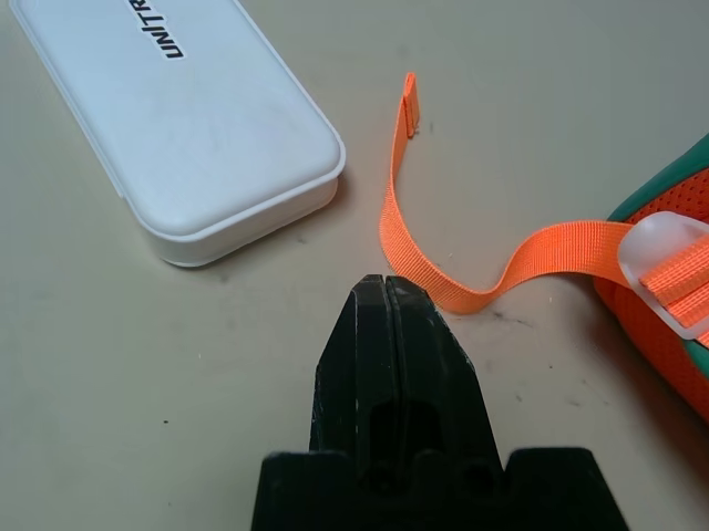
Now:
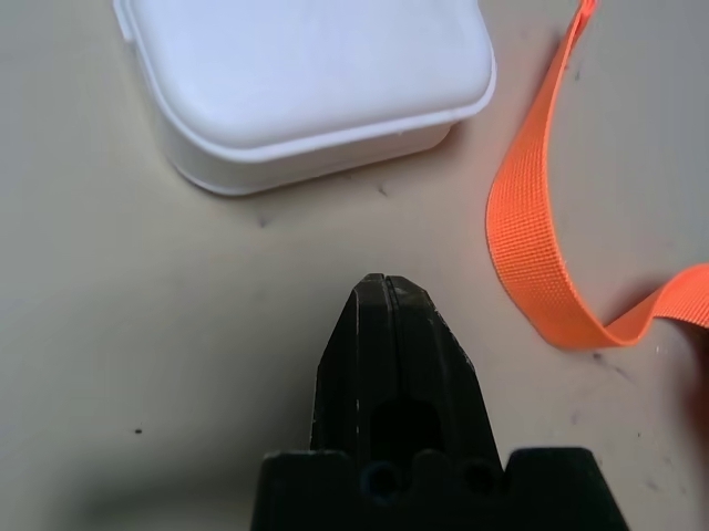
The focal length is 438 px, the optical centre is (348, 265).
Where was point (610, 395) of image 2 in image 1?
[518, 341]
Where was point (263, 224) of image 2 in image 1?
[224, 281]
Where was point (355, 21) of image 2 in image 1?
[244, 146]
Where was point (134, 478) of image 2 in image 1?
[165, 454]
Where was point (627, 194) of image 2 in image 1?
[490, 196]
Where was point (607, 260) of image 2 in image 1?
[486, 245]
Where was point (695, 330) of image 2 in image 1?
[582, 279]
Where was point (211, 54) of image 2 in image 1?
[164, 188]
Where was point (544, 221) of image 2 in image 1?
[407, 228]
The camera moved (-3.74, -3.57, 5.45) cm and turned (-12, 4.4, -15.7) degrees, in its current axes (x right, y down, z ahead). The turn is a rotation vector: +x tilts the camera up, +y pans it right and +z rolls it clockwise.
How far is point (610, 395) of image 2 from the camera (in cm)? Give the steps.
In image 1: (518, 341)
Lens distortion: small
Without the rotation = (518, 341) rotated by (12, -4.4, 15.7) degrees = (464, 285)
Disparity in x = 464 − 610 = -146 px
Pixels from centre = 464 − 348 = 116 px
Depth = (focal length × move right − pixels from centre × move ahead) ÷ disparity = (438 × (-3.74) − 116 × 5.45) ÷ (-146) = (-1638.12 − 632.2) ÷ (-146) = -2270.32 ÷ (-146) = 15.6 cm
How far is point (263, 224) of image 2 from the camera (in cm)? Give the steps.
In image 1: (224, 281)
Lens distortion: small
Without the rotation = (224, 281) rotated by (12, -4.4, 15.7) degrees = (197, 148)
Disparity in y = 148 − 224 = -76 px
Pixels from centre = 148 − 265 = -117 px
Depth = (focal length × move down − pixels from centre × move ahead) ÷ disparity = (438 × (-3.57) − (-117) × 5.45) ÷ (-76) = (-1563.66 − (-637.65)) ÷ (-76) = -926.01 ÷ (-76) = 12.2 cm
